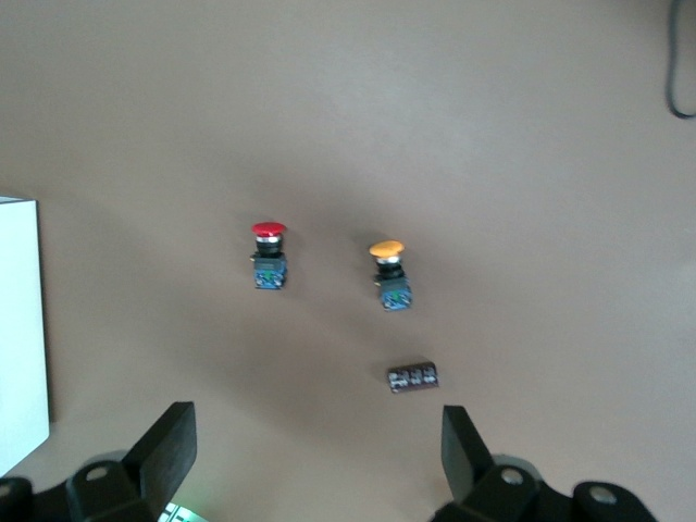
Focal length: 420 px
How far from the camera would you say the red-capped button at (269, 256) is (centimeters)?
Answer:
About 50.4 cm
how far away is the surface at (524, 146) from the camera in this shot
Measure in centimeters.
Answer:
About 47.4 cm
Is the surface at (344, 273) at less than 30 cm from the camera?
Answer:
No
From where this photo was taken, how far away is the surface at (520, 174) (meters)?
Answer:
About 0.482 m
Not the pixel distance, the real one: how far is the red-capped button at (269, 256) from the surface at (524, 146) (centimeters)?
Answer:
About 32.1 cm
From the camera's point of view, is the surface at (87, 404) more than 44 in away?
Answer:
No
